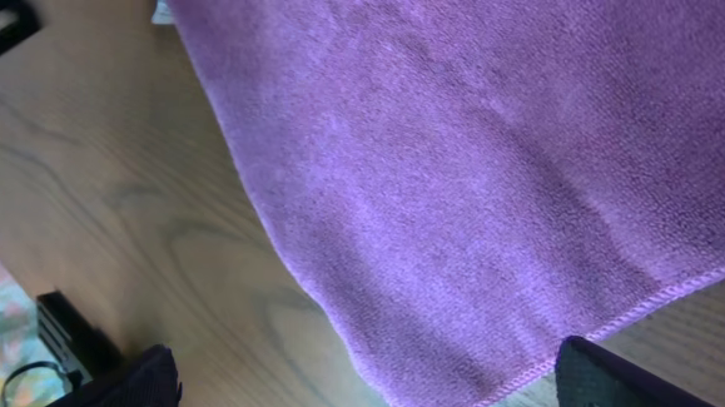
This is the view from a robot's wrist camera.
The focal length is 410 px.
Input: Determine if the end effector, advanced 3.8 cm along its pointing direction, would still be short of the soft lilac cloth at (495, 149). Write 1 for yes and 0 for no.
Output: 1
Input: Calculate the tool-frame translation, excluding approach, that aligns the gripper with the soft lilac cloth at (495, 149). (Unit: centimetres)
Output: right by 5.5, up by 3.0
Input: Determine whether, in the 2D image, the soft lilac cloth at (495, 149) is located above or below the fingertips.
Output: above
